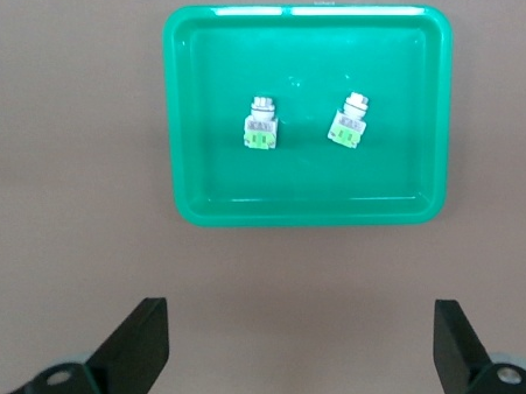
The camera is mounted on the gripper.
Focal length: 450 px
[request] For a 20 centimeters opening, is the green tray narrow enough?
a: No b: Yes
[reply] a
[request] So how far away from us is the green tray in this picture?
a: 54.9 centimeters b: 92.5 centimeters
[reply] a
